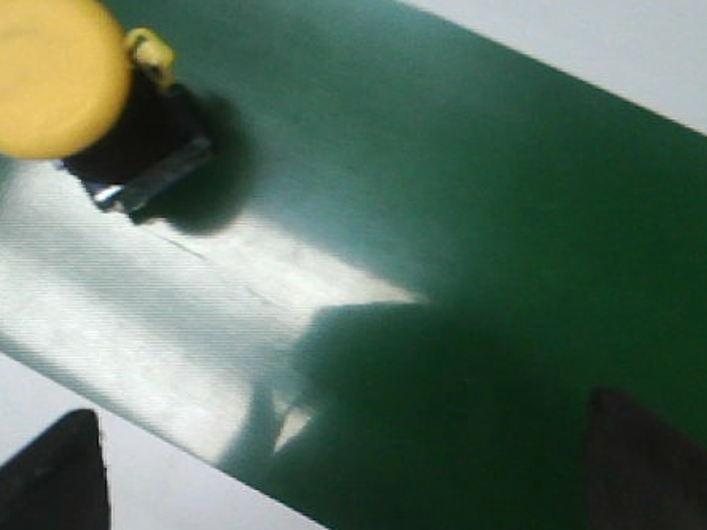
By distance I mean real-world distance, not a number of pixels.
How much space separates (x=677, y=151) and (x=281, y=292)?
11.7 cm

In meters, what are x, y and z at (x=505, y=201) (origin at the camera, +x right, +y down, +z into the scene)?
(0.043, -0.018, 0.219)

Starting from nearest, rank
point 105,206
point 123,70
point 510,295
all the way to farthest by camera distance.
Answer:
1. point 123,70
2. point 105,206
3. point 510,295

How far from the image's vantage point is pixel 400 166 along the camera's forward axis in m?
0.221

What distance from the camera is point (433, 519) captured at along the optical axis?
0.213m

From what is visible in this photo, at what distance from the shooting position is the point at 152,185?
20.1cm

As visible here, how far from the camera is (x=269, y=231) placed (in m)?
0.221

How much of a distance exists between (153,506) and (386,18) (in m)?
0.185

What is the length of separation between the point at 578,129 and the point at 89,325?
0.486 feet

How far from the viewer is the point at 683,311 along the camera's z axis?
21.4 centimetres

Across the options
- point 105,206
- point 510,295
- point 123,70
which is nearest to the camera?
point 123,70

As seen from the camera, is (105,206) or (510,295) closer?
(105,206)

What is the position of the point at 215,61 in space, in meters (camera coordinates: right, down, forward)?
(-0.040, -0.059, 0.225)

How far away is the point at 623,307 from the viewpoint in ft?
0.706

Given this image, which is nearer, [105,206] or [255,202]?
[105,206]

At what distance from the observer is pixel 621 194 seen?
21.7 cm

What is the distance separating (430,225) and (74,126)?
0.102 meters

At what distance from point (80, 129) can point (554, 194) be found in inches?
5.01

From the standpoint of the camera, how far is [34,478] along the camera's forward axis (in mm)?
92

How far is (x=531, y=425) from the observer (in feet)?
0.702

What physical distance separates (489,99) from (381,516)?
0.392 ft

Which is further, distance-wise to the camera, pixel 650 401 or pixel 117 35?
pixel 650 401

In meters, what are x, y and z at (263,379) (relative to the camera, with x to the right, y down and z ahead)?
(-0.025, 0.032, 0.218)
